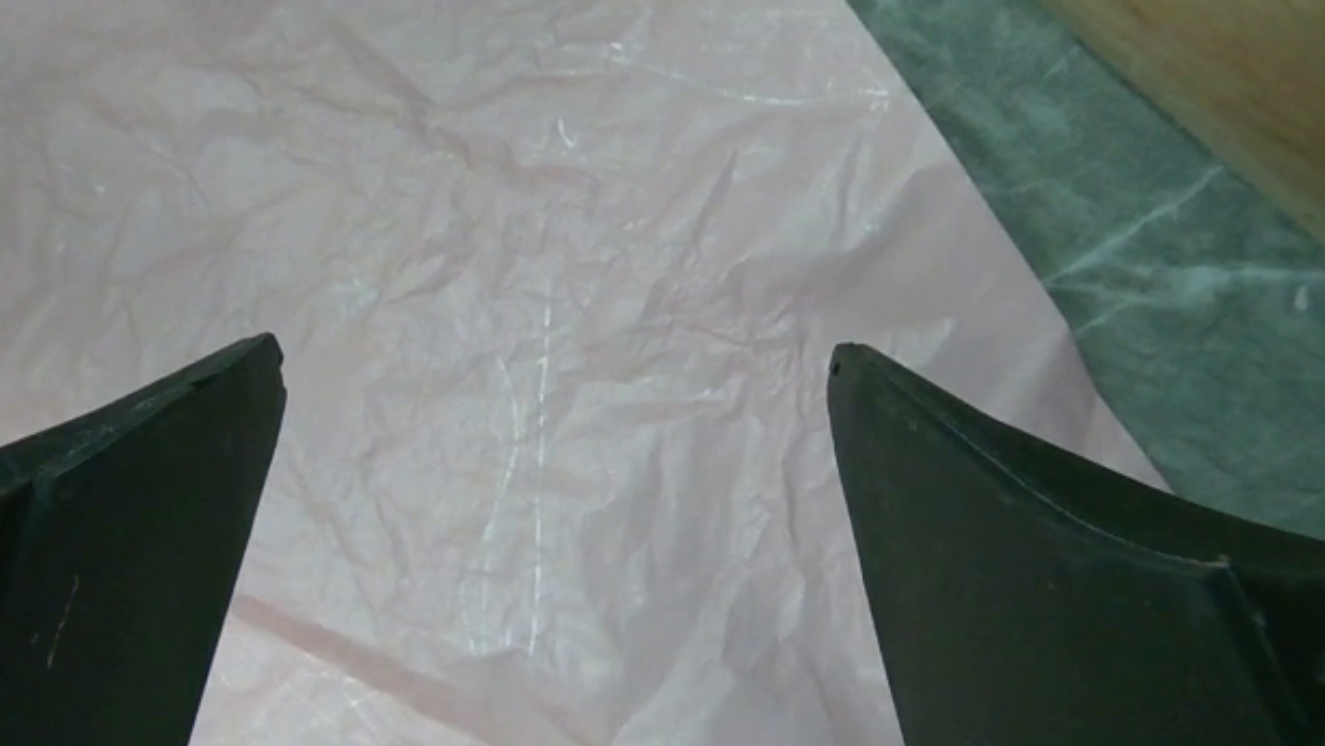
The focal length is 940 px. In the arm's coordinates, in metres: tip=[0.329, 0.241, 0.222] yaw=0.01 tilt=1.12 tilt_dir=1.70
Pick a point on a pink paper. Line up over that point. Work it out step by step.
Pink paper: pixel (387, 74)
Where the gripper would land: (703, 422)
Offset right in the picture ~ -0.132 m
Offset up in the picture ~ 0.148 m
Picture right, in the arm's axes = (cos(yaw), sin(yaw)) = (cos(0.01), sin(0.01)) = (1.000, 0.010)
Picture up, in the arm's axes = (-sin(yaw), cos(yaw)) = (-0.010, 1.000)
Move = offset right * picture right + offset up * picture up = -0.132 * (1.000, 0.010) + 0.148 * (-0.010, 1.000) = (-0.133, 0.147) m
New position = tip + move = (0.329, 0.241) + (-0.133, 0.147) = (0.196, 0.388) m
Distance to move = sqrt((-0.133)**2 + 0.147**2) = 0.198 m
Lined up to begin with (within 0.02 m)? 0.198 >= 0.02, so no
